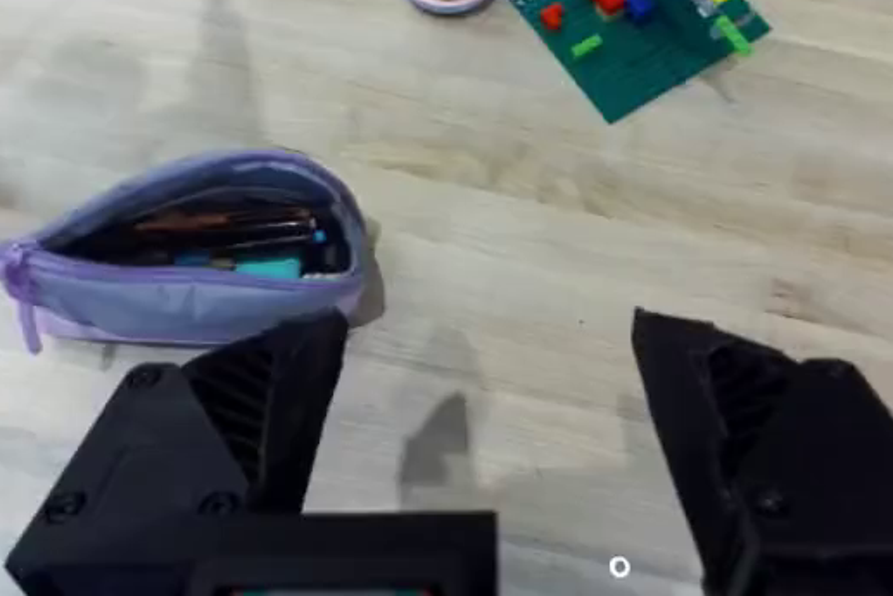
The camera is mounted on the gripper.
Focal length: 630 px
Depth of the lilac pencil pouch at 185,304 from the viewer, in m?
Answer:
0.344
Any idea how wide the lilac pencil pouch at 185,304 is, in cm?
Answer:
10.4
